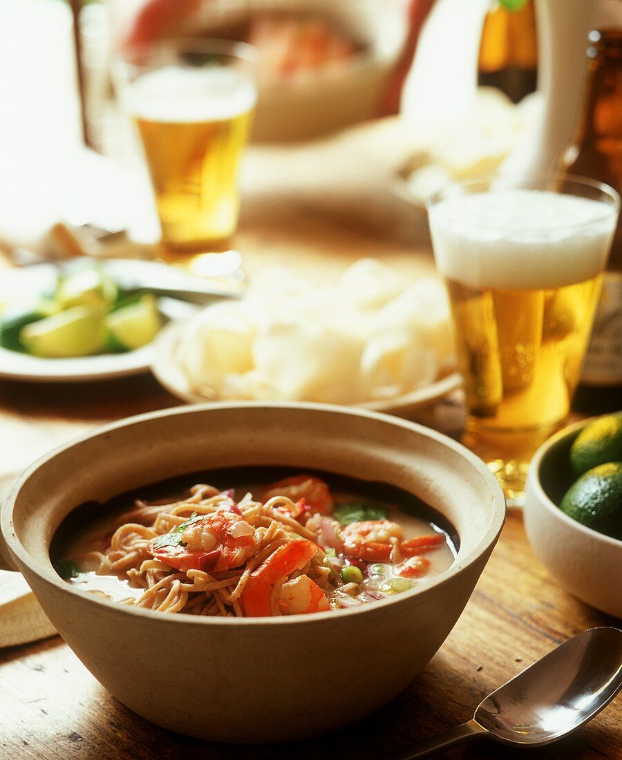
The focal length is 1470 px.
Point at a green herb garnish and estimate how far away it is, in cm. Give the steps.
Pixel: (359, 512)
Endpoints: (334, 513), (387, 511)
Apparent size = √((387 - 334)² + (513 - 511)²) = 53 px
Physical size ≈ 2.2 cm
Distance from the camera = focal length × physical size / apparent size = 1470 × 2.2 / 53 = 61.0 cm
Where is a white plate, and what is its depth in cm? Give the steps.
Pixel: (190, 395)
Endpoints: (153, 363), (459, 386)
Apparent size = √((459 - 153)² + (386 - 363)²) = 307 px
Physical size ≈ 15.5 cm
Distance from the camera = focal length × physical size / apparent size = 1470 × 15.5 / 307 = 74.2 cm
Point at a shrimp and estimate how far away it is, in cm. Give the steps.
Pixel: (206, 544)
Endpoints: (149, 552), (253, 536)
Apparent size = √((253 - 149)² + (552 - 536)²) = 105 px
Physical size ≈ 3.9 cm
Distance from the camera = focal length × physical size / apparent size = 1470 × 3.9 / 105 = 54.6 cm
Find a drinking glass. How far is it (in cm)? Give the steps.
Pixel: (522, 304)
Endpoints: (508, 502), (531, 176)
Apparent size = √((531 - 508)² + (502 - 176)²) = 327 px
Physical size ≈ 15.4 cm
Distance from the camera = focal length × physical size / apparent size = 1470 × 15.4 / 327 = 69.2 cm
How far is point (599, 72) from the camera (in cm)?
75.1
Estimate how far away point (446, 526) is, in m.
0.577
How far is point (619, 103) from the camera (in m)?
0.758
